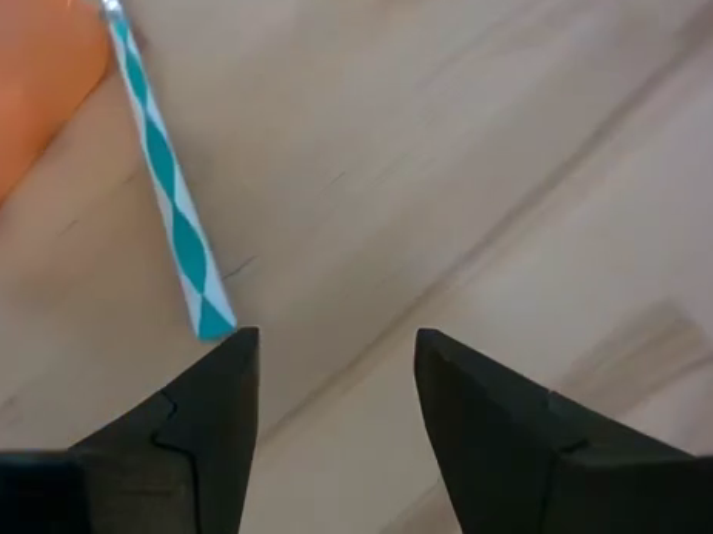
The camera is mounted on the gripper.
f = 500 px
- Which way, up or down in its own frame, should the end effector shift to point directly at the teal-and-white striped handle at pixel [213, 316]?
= down
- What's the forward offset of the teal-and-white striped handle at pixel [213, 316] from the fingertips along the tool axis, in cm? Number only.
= 6.4
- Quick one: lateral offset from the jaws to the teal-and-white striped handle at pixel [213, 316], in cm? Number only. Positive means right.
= -3.9
